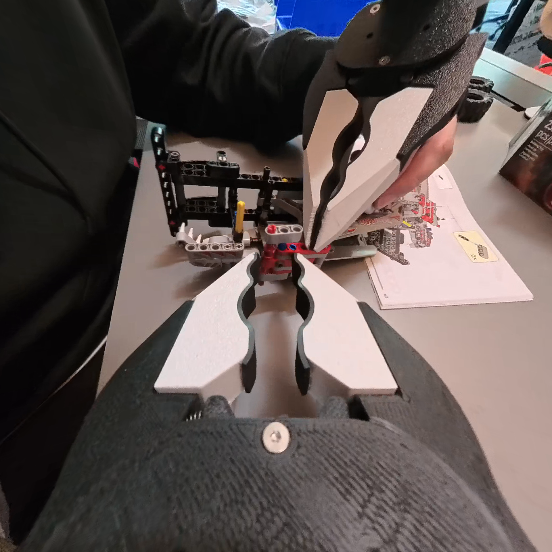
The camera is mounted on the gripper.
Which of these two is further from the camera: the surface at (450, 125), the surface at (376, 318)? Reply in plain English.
The farther one is the surface at (450, 125).
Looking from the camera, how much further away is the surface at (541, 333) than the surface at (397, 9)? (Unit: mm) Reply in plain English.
Roughly 38 mm farther from the camera.
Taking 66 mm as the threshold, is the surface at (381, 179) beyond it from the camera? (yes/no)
Yes.
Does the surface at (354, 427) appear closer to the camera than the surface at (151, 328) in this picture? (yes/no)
Yes.
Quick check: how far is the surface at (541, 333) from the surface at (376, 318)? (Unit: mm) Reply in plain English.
That's roughly 187 mm.
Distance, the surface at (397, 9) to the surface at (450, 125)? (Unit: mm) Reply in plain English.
Somewhere around 74 mm.
